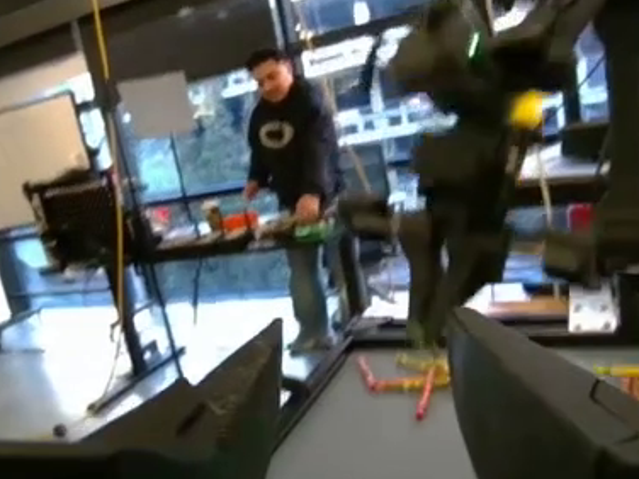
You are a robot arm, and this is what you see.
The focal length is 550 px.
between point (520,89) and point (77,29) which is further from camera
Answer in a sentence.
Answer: The farther one is point (77,29).
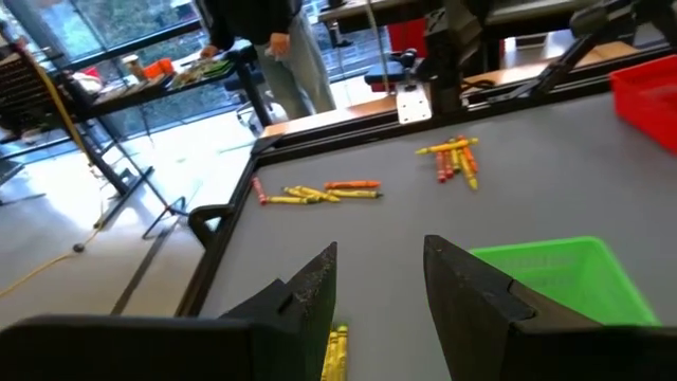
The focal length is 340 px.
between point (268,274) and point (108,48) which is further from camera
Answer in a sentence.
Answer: The farther one is point (108,48).
